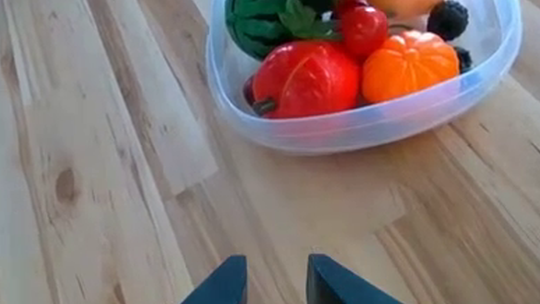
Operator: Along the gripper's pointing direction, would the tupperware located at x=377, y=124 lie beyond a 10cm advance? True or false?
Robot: True
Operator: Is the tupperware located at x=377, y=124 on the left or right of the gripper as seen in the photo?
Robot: Right
